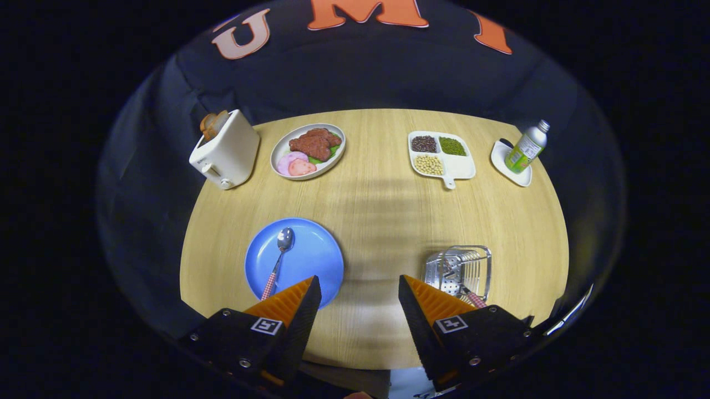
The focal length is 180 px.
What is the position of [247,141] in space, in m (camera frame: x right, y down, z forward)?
(-0.328, -0.222, 0.428)

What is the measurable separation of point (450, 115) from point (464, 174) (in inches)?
12.42

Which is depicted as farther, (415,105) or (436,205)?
(415,105)

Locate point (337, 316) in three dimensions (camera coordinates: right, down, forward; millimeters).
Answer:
(-38, 221, 262)

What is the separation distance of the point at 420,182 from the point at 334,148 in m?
0.228

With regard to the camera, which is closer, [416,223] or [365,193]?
[416,223]

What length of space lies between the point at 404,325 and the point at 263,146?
25.82 inches

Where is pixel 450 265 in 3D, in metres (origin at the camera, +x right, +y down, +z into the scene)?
(0.149, 0.111, 0.259)

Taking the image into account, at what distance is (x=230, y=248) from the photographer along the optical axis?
34.4 cm

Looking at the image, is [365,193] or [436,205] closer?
[436,205]

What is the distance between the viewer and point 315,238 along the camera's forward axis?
32.7 cm

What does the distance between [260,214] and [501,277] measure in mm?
536

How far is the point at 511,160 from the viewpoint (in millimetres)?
320

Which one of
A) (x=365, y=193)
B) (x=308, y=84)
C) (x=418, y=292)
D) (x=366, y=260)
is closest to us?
(x=418, y=292)

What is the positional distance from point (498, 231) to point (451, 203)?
5.05 inches

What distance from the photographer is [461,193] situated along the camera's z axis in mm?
341

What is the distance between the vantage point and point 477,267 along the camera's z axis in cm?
26.2

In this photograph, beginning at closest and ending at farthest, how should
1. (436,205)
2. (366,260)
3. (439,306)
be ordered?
(439,306) → (366,260) → (436,205)

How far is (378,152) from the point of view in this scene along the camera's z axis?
16.73 inches

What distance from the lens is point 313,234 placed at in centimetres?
33.1

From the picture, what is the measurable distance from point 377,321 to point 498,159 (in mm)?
509

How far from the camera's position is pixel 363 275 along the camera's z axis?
0.964 feet

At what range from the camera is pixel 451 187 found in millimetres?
323
